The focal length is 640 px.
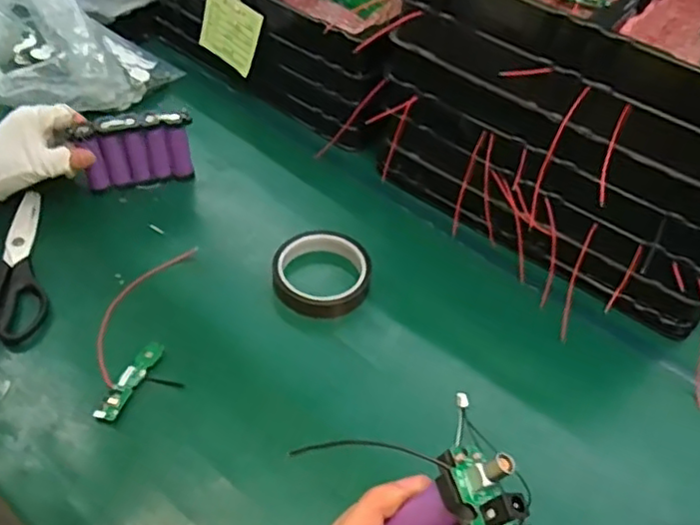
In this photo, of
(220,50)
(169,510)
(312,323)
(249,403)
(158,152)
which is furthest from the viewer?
(220,50)

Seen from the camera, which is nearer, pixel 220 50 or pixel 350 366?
pixel 350 366

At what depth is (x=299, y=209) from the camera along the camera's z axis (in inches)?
27.62

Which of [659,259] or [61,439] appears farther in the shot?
[659,259]

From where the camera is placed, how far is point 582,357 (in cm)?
61.7

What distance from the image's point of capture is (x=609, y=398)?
60.3 centimetres

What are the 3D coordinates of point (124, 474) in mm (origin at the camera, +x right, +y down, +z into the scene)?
(-175, 164, 473)

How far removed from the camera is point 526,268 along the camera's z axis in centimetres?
64.0

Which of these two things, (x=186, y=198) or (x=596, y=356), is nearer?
(x=596, y=356)

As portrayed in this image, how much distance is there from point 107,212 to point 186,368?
222 millimetres

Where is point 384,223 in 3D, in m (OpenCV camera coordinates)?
(0.037, -0.041, 0.693)

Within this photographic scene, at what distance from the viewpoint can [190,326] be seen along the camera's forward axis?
562 mm

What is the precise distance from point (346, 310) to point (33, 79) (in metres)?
0.456

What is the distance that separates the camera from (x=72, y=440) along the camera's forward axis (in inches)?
19.01

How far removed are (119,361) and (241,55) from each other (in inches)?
15.92

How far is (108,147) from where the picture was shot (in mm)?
647

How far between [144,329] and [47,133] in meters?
0.229

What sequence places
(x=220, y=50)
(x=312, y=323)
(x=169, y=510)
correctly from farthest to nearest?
(x=220, y=50) → (x=312, y=323) → (x=169, y=510)

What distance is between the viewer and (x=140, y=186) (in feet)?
2.265

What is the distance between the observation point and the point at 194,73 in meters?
0.831

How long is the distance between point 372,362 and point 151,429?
194 mm

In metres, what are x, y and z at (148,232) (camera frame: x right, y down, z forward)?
(-0.205, -0.030, 0.643)

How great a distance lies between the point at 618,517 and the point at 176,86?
0.685 m
